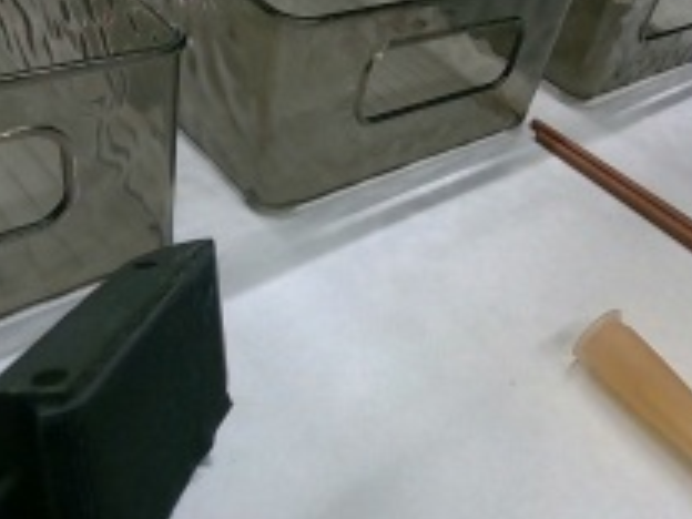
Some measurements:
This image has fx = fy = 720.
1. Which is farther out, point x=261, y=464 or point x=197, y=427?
point x=261, y=464
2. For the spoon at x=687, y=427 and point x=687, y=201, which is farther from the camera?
point x=687, y=201
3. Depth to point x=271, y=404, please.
20.7 centimeters
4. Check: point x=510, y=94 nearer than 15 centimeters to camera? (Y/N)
N
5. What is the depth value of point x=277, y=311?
23.1 centimeters
